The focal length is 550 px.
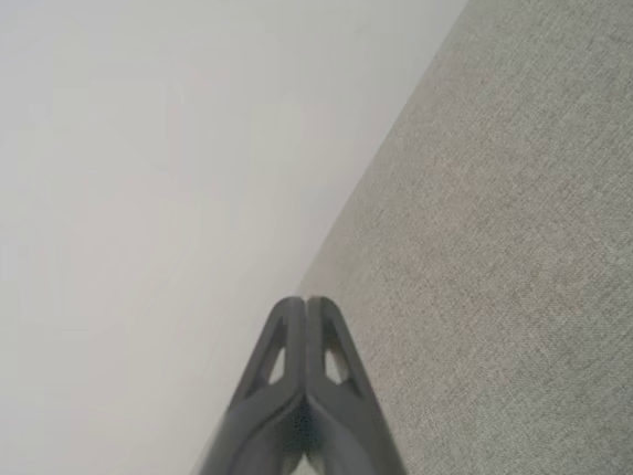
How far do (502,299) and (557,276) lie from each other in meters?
0.026

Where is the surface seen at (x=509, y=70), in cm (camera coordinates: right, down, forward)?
(9.5, -8.3, 27.5)

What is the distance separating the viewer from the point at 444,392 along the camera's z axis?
0.745ft

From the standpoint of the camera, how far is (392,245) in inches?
12.33

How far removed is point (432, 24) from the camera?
553mm

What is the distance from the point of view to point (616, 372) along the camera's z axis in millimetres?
163

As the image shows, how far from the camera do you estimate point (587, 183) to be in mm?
199

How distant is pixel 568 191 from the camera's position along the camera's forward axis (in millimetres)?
206

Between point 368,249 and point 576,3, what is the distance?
16.9 centimetres

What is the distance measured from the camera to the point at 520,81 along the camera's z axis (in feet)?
0.866

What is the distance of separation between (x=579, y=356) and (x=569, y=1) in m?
0.166

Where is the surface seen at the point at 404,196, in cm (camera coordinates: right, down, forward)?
(5.2, -2.4, 32.6)

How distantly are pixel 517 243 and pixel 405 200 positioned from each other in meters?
0.110

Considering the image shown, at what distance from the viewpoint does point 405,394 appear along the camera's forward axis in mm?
250

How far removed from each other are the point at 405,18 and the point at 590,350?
1.448ft

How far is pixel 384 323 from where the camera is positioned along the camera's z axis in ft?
0.954

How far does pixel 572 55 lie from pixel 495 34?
0.079m

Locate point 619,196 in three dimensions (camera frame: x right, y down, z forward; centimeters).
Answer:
(10.1, -1.4, 18.4)
